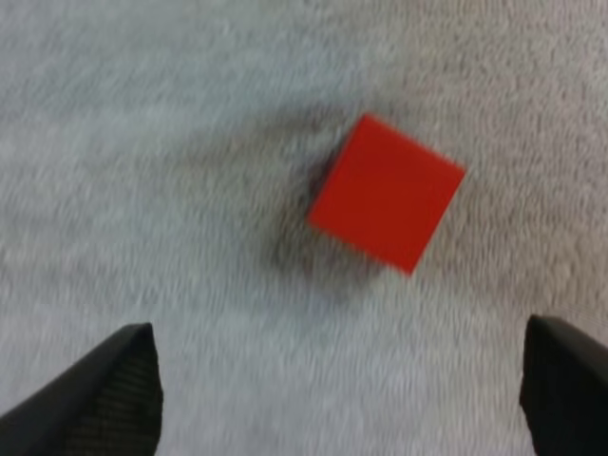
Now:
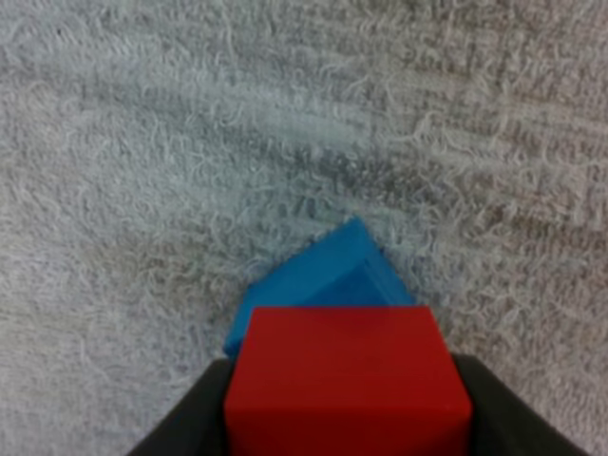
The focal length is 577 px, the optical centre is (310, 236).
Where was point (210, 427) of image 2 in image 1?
on the gripper
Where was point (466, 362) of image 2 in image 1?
on the gripper
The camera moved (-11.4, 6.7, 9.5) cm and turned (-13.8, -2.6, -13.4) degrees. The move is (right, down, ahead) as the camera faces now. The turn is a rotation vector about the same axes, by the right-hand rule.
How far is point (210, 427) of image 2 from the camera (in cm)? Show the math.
Match in image 1: it moves with the camera, so can't triangulate
Estimated depth ≈ 8.6 cm
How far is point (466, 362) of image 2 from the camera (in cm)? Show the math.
Match in image 1: it moves with the camera, so can't triangulate
Estimated depth ≈ 10.4 cm
